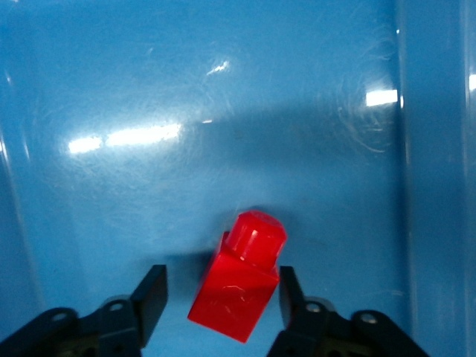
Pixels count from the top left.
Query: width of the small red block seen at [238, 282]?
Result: 3.2 cm or so.
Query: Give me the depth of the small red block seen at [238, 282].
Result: The depth is 13.4 cm.
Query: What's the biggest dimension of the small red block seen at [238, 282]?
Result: It measures roughly 6.1 cm.
